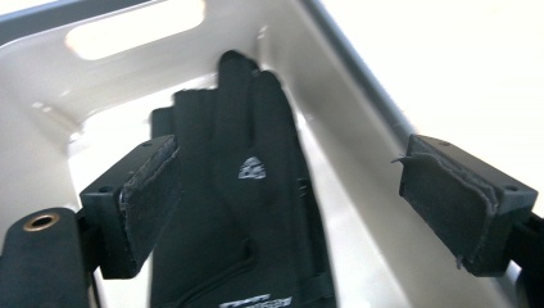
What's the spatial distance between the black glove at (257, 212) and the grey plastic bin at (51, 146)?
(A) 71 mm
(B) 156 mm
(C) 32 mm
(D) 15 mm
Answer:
B
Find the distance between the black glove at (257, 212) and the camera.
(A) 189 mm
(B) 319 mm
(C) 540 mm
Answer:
A
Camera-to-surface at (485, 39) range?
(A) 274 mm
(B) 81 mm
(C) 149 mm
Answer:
A
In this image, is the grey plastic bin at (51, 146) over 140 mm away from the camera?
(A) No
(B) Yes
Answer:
B
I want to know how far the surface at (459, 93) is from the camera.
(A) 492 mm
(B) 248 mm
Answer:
B
